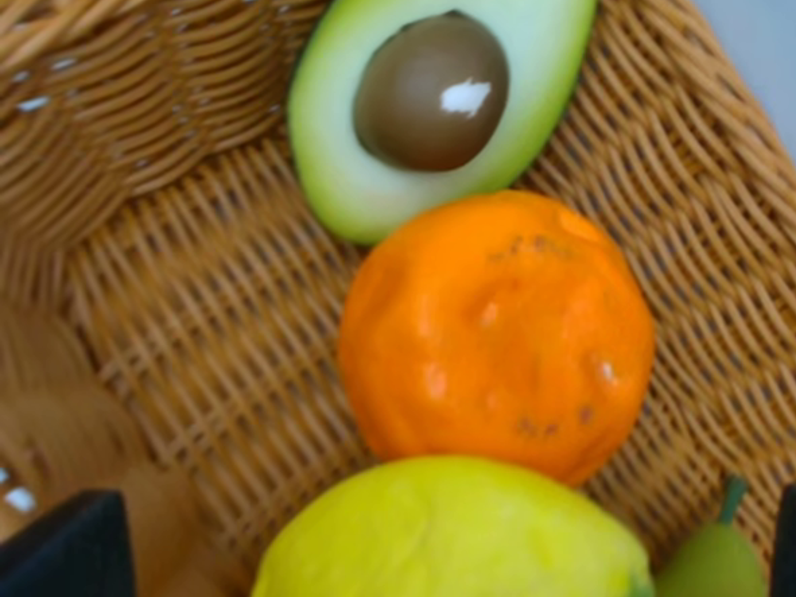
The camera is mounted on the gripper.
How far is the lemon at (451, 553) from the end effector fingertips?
The fingertips are 33 millimeters from the lemon at (451, 553).
